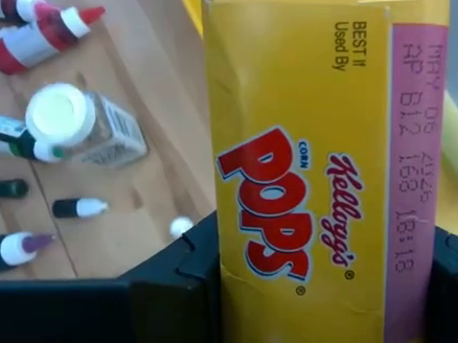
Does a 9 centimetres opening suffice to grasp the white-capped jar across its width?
yep
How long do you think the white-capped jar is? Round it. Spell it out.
eleven centimetres
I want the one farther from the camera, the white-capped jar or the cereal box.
the white-capped jar
